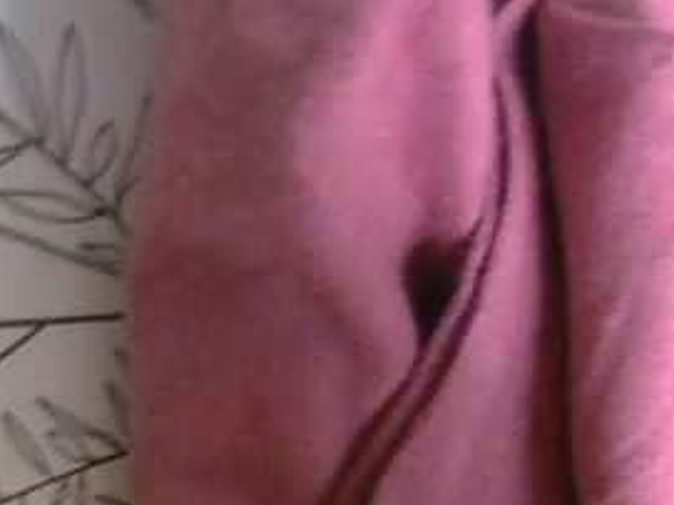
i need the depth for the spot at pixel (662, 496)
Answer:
3.8 inches
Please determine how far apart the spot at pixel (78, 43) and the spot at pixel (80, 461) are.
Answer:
1.3 inches
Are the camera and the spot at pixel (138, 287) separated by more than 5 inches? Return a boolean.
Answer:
False
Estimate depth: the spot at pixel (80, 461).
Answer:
3.1 inches
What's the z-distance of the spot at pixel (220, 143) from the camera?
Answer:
3.1 inches
